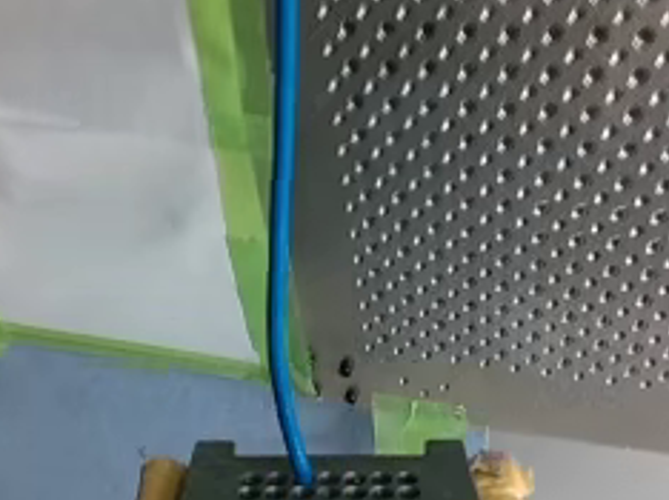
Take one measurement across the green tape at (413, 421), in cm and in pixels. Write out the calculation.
True size ≈ 7.0 cm
Edges: (375, 424), (467, 424)
Size in pixels = 467 - 375 = 92 px
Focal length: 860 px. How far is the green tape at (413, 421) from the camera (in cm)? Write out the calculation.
Depth = focal length * true size / size in pixels = 860 * 7.0 / 92 = 65.4 cm
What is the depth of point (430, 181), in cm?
47.8
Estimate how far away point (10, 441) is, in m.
0.822
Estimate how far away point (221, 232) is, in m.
0.557
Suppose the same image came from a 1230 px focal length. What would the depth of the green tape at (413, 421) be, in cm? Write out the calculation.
Depth = focal length * true size / size in pixels = 1230 * 7.0 / 92 = 93.6 cm
